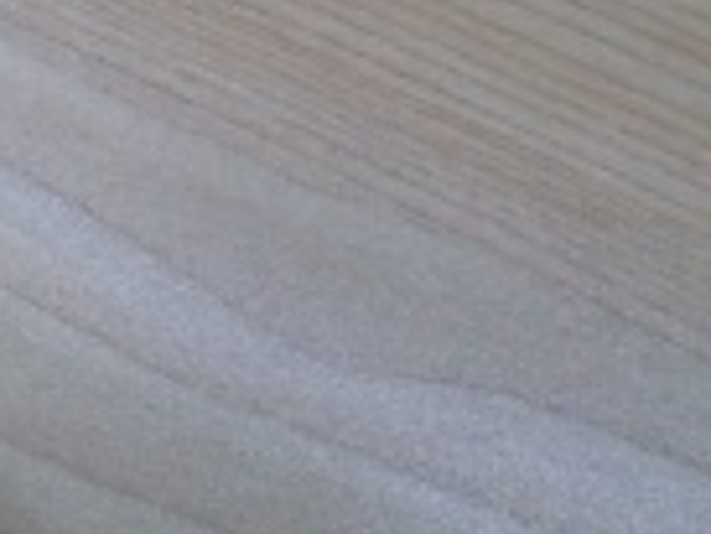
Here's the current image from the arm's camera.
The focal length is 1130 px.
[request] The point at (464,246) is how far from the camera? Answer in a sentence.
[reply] Along the camera's viewing axis, the point at (464,246) is 0.116 m out.
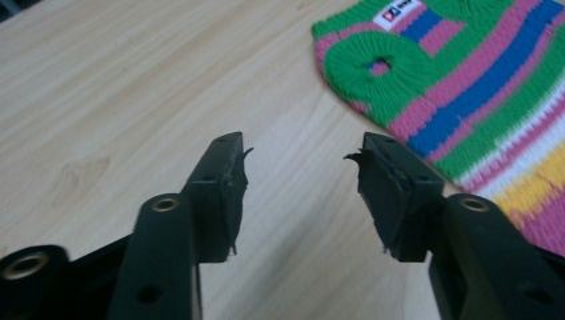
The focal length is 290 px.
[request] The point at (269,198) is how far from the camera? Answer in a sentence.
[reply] Along the camera's viewing axis, the point at (269,198) is 0.157 m out.
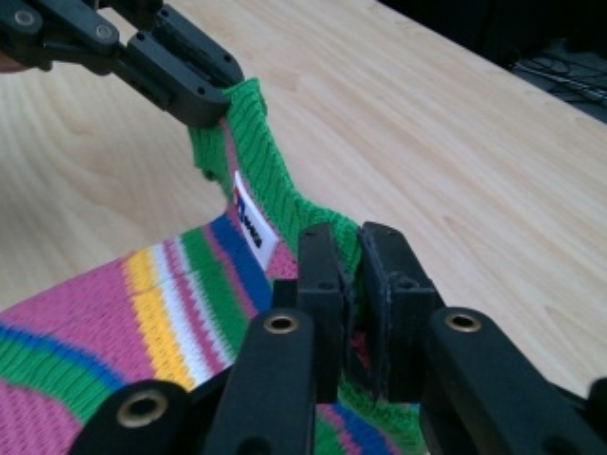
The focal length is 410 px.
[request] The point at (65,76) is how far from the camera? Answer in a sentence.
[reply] Along the camera's viewing axis, the point at (65,76) is 0.365 m out.
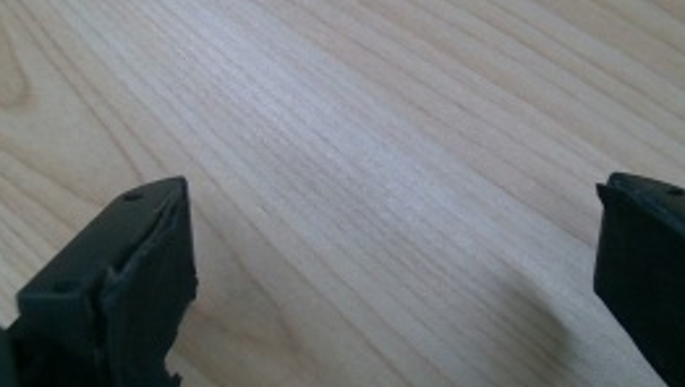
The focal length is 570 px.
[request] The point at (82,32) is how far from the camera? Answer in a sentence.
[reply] Along the camera's viewing axis, the point at (82,32) is 0.135 m out.
